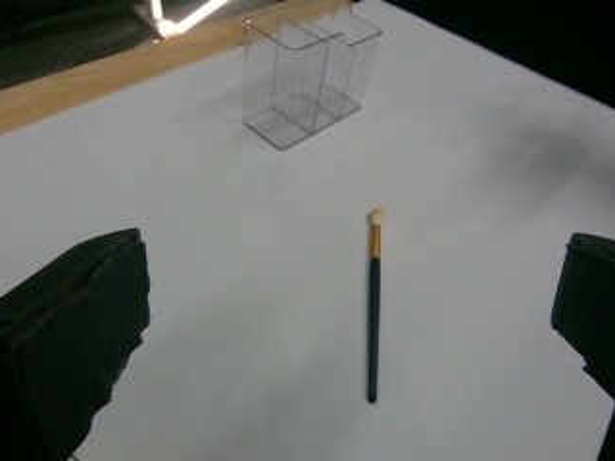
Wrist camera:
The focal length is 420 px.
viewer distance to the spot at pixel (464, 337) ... 29.7 centimeters
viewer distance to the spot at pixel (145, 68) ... 49.9 centimeters
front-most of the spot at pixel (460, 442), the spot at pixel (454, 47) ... the spot at pixel (460, 442)
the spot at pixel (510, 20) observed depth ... 68.3 centimeters
